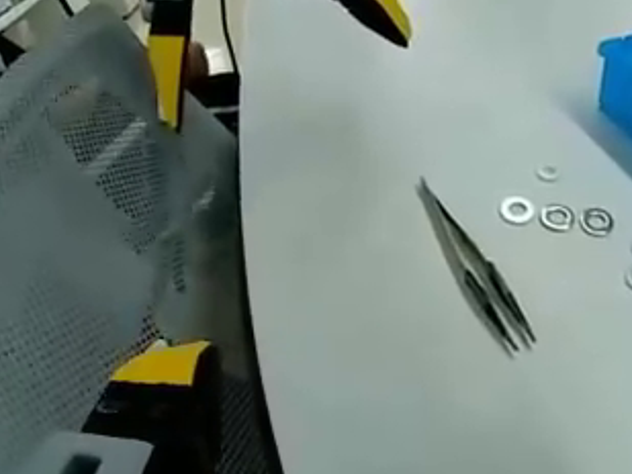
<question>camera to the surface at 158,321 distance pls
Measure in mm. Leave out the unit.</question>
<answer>232</answer>
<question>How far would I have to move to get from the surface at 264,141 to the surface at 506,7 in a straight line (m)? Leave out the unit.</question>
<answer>0.314</answer>
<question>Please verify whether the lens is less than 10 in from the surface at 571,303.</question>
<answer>yes</answer>
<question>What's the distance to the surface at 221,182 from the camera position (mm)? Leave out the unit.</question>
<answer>328</answer>
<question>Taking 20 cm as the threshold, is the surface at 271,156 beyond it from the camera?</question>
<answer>yes</answer>
